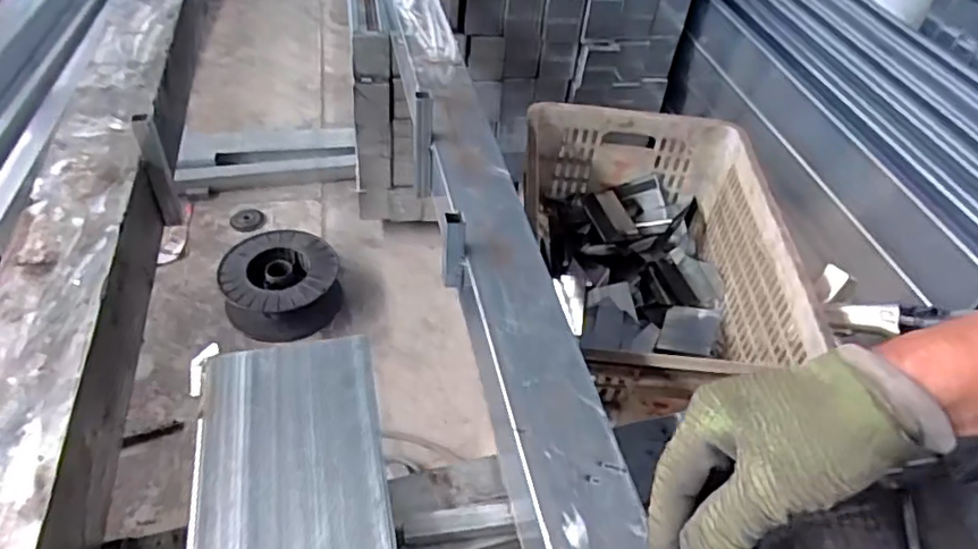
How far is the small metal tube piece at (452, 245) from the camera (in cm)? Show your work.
Edges: (452, 212), (452, 288)
Real size ~ 7.5 cm
Size in the image = 288 - 212 = 76 px
Focal length ~ 670 px
Distance = focal length * real size / size in the image = 670 * 7.5 / 76 = 66.1 cm
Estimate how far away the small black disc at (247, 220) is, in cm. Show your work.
Edges: (229, 220), (265, 220)
Real size ~ 9.5 cm
Size in the image = 265 - 229 = 36 px
Distance = focal length * real size / size in the image = 670 * 9.5 / 36 = 176.8 cm
